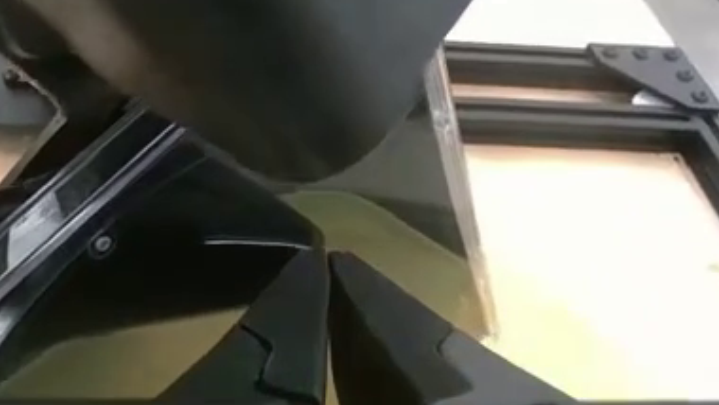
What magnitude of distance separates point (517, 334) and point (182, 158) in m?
0.217

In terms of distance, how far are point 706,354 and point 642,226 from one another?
0.072 m

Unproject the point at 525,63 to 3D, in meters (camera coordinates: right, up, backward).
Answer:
(0.101, 0.087, -0.395)

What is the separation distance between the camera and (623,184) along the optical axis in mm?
364

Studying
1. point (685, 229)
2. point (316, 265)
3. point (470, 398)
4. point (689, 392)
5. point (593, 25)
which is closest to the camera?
point (470, 398)

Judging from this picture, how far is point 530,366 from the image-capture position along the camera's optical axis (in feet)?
0.923

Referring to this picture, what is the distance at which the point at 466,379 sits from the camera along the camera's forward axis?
6.5 centimetres

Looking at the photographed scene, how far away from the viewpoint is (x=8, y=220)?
0.101m

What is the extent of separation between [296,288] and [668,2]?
2.390m

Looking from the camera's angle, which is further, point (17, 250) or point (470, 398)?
point (17, 250)

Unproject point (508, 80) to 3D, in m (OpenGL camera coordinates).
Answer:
(0.091, 0.077, -0.400)

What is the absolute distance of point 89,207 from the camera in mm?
104

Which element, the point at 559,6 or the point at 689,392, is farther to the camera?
the point at 559,6

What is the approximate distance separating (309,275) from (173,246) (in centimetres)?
3.5

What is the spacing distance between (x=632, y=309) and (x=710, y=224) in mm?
82

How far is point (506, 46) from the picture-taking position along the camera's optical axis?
1.322 ft

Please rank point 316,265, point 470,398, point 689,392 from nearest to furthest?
point 470,398
point 316,265
point 689,392

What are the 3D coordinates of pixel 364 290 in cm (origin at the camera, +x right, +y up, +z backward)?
(0.0, -1.2, -8.8)

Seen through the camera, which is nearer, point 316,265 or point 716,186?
point 316,265

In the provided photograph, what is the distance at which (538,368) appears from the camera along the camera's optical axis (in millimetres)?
281

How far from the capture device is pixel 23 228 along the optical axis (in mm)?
101

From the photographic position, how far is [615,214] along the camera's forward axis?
1.144 feet

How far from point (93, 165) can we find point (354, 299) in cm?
5.4
